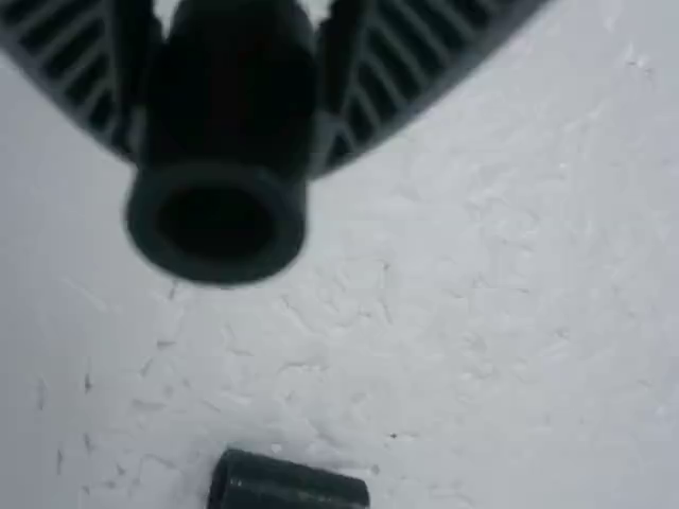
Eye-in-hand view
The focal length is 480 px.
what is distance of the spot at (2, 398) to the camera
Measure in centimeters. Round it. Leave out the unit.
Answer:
27
